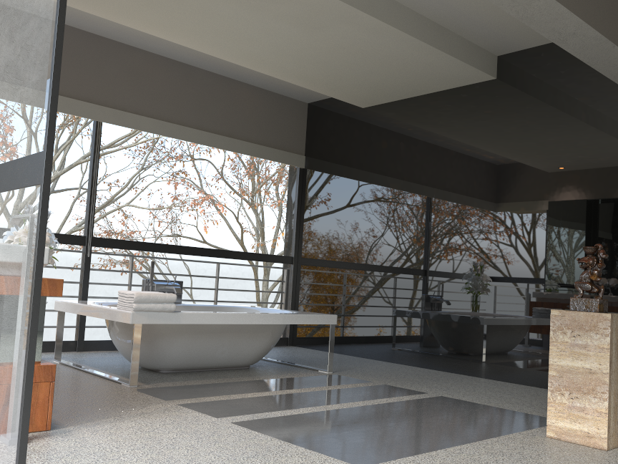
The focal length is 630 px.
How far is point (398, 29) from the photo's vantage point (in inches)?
197

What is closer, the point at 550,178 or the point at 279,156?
the point at 550,178

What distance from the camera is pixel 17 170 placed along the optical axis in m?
1.95

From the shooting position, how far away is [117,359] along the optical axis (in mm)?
5538

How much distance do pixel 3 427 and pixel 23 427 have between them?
78 centimetres

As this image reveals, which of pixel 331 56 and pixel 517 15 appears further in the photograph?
pixel 331 56

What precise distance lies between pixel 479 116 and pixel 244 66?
229cm

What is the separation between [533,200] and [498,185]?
395 millimetres

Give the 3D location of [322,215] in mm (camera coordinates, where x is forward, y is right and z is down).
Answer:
(7527, 158, -190)

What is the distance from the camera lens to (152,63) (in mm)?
6485

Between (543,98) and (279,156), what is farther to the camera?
(279,156)

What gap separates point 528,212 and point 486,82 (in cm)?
135

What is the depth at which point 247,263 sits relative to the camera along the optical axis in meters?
9.13

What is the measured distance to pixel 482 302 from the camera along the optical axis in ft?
19.1

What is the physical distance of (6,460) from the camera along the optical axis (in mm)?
2322

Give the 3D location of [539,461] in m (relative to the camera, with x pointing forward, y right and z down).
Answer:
(2.92, 1.07, 1.06)

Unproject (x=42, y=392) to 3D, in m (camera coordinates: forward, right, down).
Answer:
(2.94, -1.23, 0.74)

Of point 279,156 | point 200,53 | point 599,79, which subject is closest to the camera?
point 599,79

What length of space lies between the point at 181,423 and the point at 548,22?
9.79ft

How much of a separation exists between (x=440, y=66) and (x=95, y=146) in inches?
130

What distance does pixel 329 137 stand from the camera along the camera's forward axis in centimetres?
757

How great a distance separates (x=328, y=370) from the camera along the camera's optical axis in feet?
17.9

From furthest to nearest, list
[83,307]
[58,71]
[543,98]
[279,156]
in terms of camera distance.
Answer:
[279,156] > [543,98] > [83,307] > [58,71]
